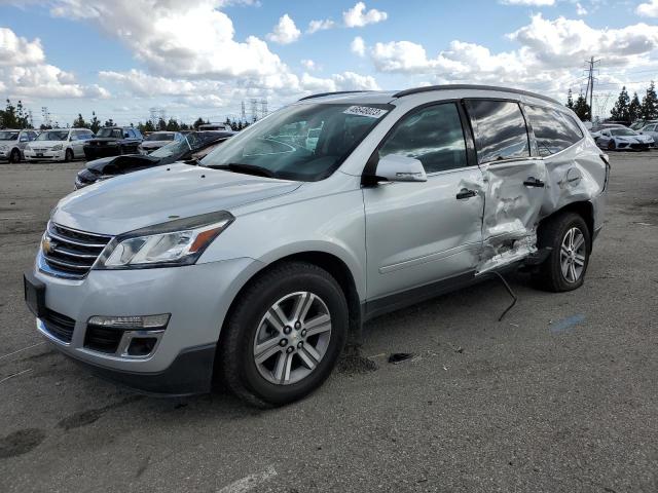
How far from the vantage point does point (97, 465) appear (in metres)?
2.56

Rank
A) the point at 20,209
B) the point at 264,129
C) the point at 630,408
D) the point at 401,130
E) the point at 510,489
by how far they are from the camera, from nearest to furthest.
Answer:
the point at 510,489 < the point at 630,408 < the point at 401,130 < the point at 264,129 < the point at 20,209

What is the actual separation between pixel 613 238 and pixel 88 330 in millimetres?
6827

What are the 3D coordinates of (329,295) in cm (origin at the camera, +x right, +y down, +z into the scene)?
(0, 27, 309)

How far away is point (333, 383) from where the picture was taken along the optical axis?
10.9 ft

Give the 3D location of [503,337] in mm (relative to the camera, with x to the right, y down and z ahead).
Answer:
(1263, 659, 4020)

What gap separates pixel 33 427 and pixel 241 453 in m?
1.14

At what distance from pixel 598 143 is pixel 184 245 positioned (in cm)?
3372

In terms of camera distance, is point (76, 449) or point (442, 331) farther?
point (442, 331)

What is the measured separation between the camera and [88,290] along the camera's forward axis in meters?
2.63

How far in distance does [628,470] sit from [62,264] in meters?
2.91

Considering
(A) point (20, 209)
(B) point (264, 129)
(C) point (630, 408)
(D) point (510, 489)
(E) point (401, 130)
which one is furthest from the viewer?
(A) point (20, 209)

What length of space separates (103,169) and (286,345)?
7162mm

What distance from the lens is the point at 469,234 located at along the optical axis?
390 centimetres

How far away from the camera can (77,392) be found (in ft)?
10.7

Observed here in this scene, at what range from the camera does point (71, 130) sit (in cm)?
2708

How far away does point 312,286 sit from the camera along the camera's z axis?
118 inches

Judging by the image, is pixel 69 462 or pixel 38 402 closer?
pixel 69 462

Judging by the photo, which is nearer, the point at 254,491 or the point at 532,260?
the point at 254,491

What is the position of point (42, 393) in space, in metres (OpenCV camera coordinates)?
(-1.67, 0.86, 3.24)

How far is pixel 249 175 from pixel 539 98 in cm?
288

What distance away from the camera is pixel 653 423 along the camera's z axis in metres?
2.85

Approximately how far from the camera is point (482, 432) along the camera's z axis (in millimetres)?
2785
